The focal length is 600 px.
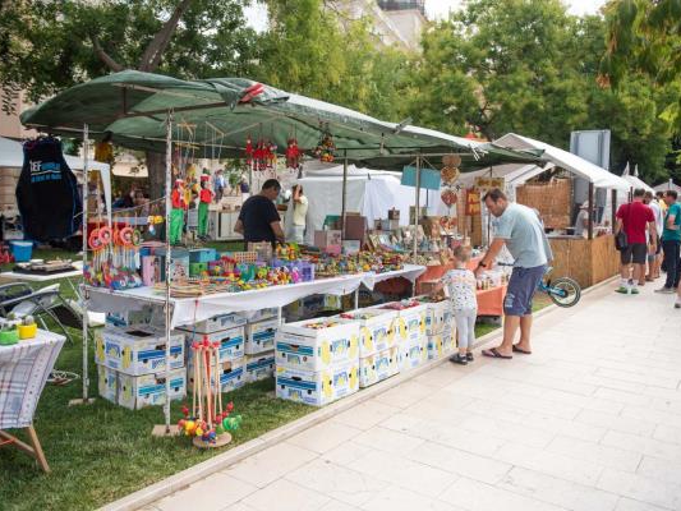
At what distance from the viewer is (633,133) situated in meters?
23.5

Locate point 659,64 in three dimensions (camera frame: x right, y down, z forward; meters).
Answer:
(2.30, -1.37, 4.29)

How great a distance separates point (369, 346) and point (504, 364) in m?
1.74

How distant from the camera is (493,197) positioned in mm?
6294

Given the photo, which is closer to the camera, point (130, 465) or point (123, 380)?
point (130, 465)

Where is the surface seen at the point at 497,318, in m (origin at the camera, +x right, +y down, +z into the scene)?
(2.16, 0.87, 8.24)

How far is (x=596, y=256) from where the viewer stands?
12106 millimetres

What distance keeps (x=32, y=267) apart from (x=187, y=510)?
7426 mm

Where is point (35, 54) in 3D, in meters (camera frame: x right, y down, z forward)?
(-5.77, -3.81, 11.55)

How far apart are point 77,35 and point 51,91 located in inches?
49.7

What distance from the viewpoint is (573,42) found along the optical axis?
73.1 feet

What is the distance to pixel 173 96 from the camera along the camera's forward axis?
15.9 ft

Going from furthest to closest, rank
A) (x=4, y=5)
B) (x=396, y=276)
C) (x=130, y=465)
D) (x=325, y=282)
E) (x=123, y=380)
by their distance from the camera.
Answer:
1. (x=4, y=5)
2. (x=396, y=276)
3. (x=325, y=282)
4. (x=123, y=380)
5. (x=130, y=465)

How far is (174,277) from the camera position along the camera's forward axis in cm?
503

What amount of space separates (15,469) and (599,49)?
23.3m

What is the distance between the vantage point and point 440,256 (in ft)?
25.5

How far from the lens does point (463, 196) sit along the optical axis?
35.8ft

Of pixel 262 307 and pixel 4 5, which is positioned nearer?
pixel 262 307

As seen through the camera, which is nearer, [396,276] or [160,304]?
[160,304]

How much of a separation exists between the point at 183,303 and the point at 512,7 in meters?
22.0

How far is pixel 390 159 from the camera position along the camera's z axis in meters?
9.22

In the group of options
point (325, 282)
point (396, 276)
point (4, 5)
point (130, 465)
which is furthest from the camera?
point (4, 5)

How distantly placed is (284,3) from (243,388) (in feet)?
34.6
